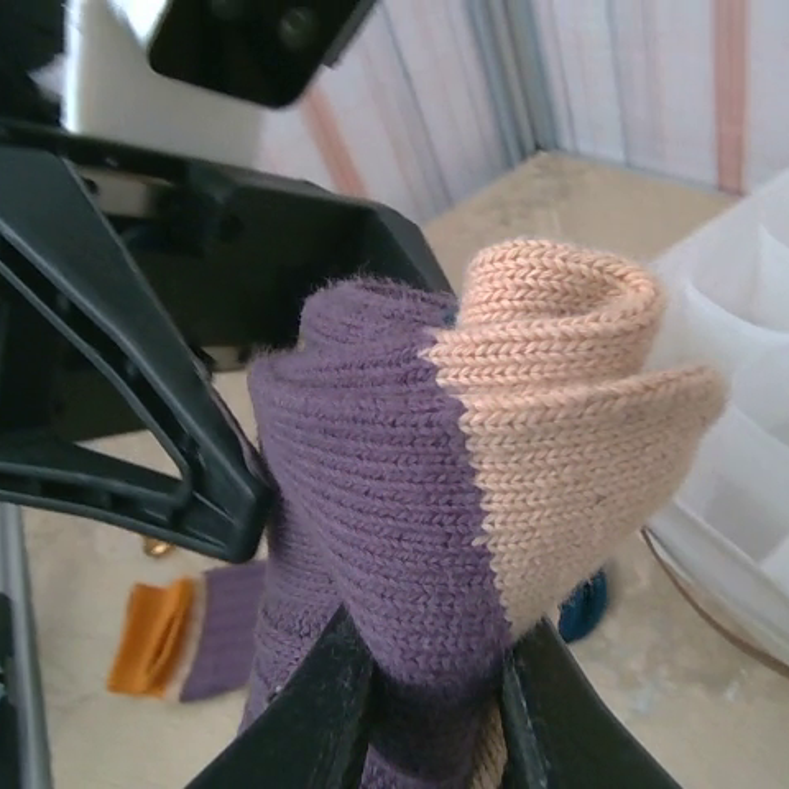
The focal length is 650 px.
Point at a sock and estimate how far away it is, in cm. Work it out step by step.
Location: (184, 650)
Edges: (175, 698), (194, 577)
Size in pixels = sqrt((194 - 175)**2 + (698 - 577)**2) = 122 px
Physical size ~ 8.4 cm
Distance = focal length * physical size / size in pixels = 650 * 8.4 / 122 = 44.8 cm
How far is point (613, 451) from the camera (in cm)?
6.4
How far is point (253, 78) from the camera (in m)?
0.142
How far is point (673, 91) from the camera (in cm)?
63.8
